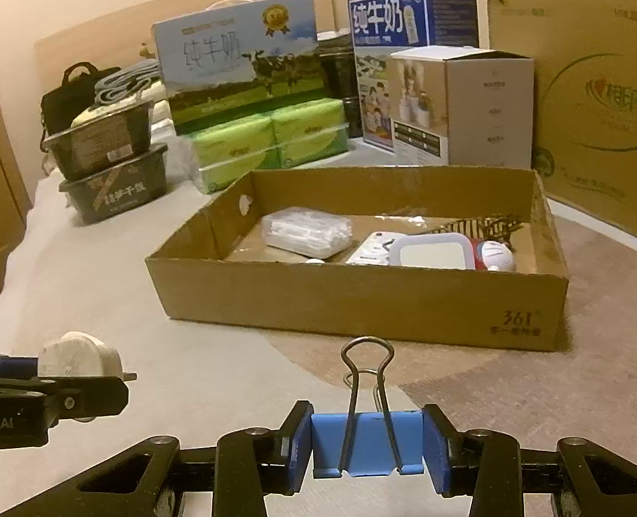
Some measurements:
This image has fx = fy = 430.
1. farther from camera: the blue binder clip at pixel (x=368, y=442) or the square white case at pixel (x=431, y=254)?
the square white case
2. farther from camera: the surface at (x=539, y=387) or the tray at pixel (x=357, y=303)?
the tray at pixel (x=357, y=303)
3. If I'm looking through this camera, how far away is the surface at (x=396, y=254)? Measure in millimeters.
325 millimeters
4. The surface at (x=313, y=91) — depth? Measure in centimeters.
74.3 centimeters
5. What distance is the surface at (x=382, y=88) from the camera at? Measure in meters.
0.681 meters
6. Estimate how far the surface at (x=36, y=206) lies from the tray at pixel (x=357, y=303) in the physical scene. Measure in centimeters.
99.4 centimeters
